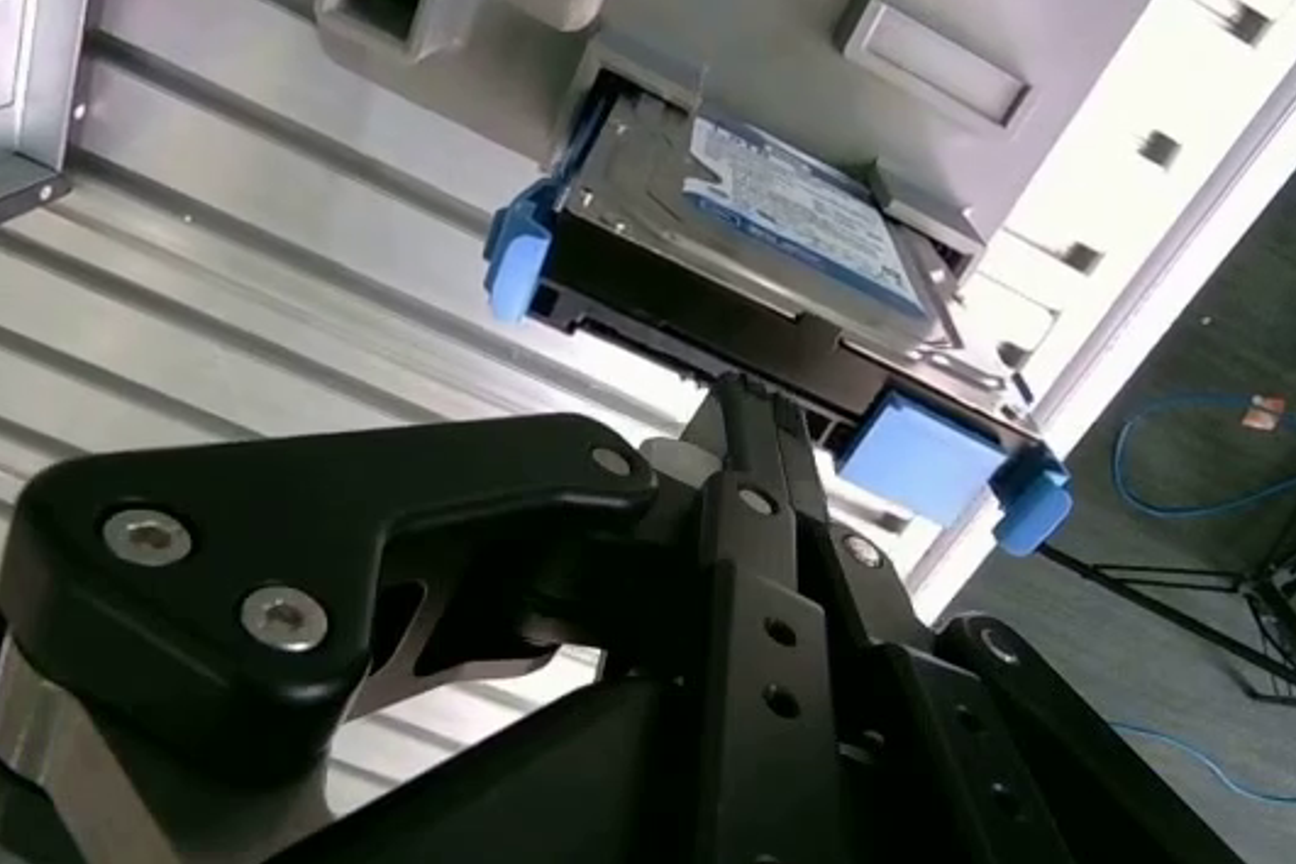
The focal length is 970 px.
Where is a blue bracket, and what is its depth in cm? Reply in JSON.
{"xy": [914, 457], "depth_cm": 18.4}
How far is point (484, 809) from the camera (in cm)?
7.0
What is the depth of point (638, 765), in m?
0.08
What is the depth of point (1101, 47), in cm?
28.0
